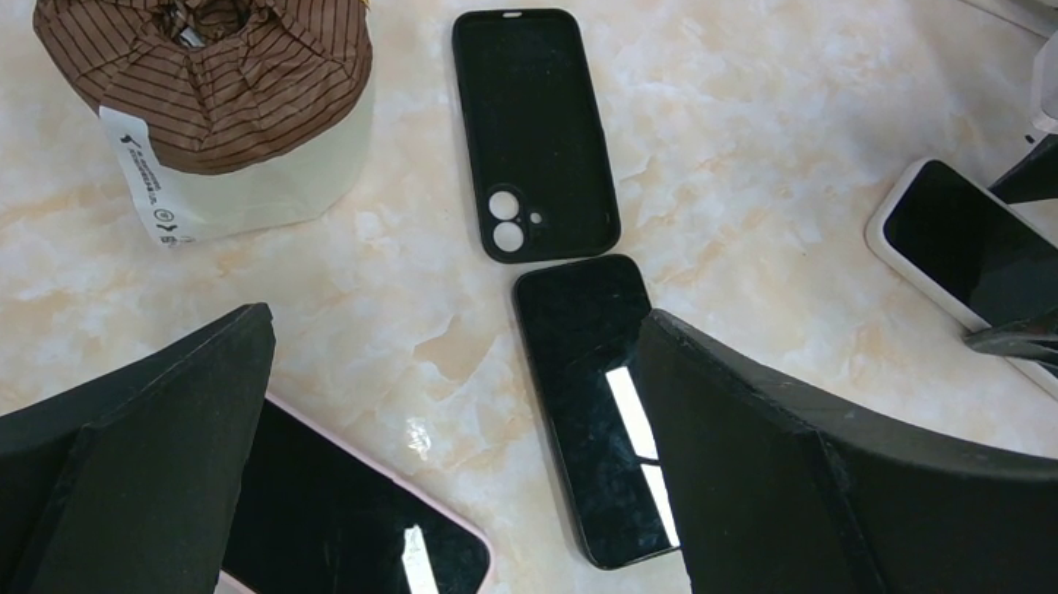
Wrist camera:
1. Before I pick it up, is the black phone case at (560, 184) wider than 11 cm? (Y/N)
N
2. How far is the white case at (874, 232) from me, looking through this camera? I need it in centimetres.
roughly 36.5 cm
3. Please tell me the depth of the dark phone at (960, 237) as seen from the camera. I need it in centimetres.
roughly 36.5 cm
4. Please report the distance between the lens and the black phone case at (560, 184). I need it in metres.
roughly 0.351 m
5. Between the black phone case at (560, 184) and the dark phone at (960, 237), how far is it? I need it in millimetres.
roughly 240 mm
